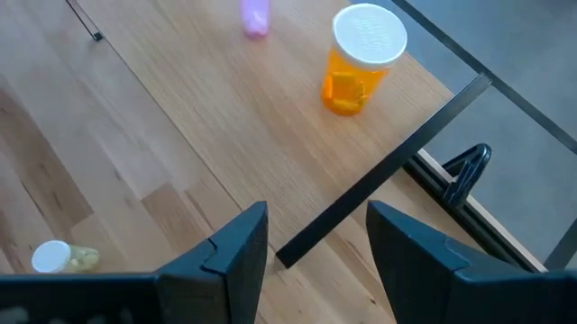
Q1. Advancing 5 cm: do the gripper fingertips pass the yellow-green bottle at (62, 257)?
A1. nope

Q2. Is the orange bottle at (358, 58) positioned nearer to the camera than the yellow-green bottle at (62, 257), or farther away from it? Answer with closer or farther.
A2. closer

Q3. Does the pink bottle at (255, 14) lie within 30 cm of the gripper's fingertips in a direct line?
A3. yep

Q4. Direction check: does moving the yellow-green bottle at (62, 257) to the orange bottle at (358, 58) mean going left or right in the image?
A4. right

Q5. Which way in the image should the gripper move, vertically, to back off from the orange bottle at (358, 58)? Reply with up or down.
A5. down

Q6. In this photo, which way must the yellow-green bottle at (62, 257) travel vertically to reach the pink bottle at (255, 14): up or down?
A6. up

